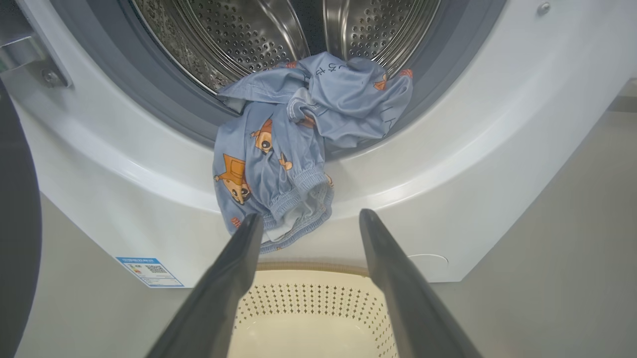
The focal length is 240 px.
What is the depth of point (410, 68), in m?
0.203
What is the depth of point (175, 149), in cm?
23.3
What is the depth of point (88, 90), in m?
0.190
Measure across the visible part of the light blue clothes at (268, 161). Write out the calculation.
Physical size ≈ 19.8 cm
Endpoints: (225, 224), (341, 59)
Size in the image = √((341 − 225)² + (224 − 59)²) = 202 px
